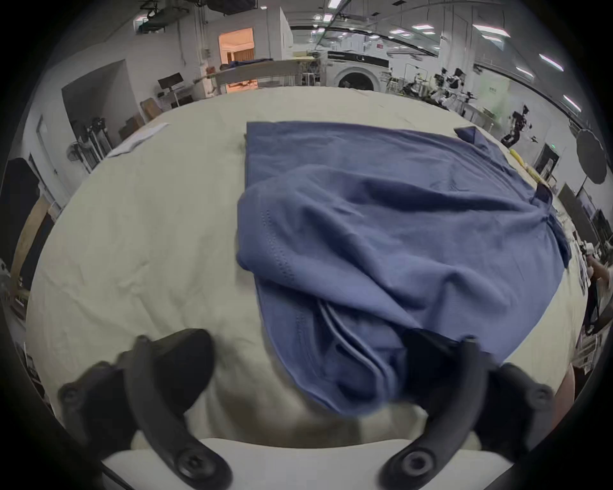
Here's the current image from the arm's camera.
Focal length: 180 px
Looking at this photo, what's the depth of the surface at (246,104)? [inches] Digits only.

13.5

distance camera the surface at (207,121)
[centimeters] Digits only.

28.3

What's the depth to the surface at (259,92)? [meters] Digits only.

0.437

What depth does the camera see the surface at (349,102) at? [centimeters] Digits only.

35.6

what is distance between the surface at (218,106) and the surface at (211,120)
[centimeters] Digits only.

15.0

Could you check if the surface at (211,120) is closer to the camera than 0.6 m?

yes

